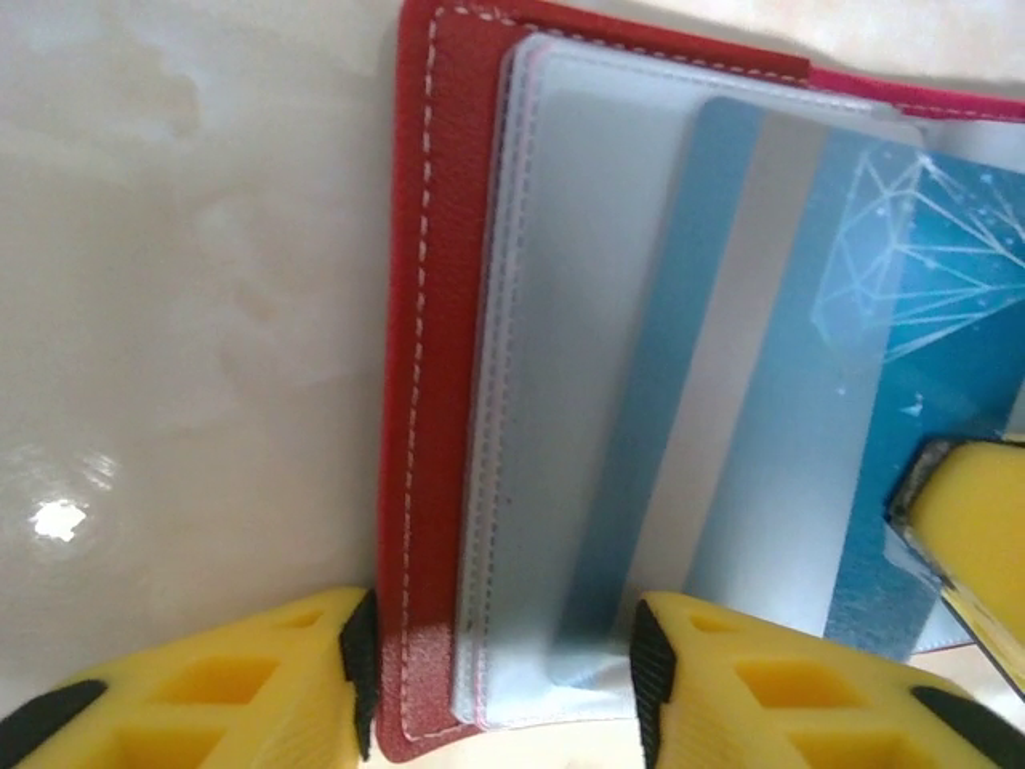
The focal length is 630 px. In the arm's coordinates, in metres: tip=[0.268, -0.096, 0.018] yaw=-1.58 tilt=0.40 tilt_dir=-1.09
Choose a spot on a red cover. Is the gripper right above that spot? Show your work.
Red cover: pixel (454, 40)
Where the gripper would land: (507, 619)
Offset right in the image ≈ -0.007 m
Offset up in the image ≈ 0.078 m
Image right, in the arm's axes = (cos(yaw), sin(yaw)) = (cos(-1.58), sin(-1.58)) = (-0.009, -1.000)
Image up, in the arm's axes = (-sin(yaw), cos(yaw)) = (1.000, -0.009)
Move = offset right × image right + offset up × image up = -0.007 × (-0.009, -1.000) + 0.078 × (1.000, -0.009) = (0.078, 0.006) m
New position = tip + move = (0.268, -0.096) + (0.078, 0.006) = (0.346, -0.090) m
Length of the move = √(0.078² + 0.006²) = 0.078 m
Lined up (within 0.02 m)? 0.078 ≥ 0.02, so no
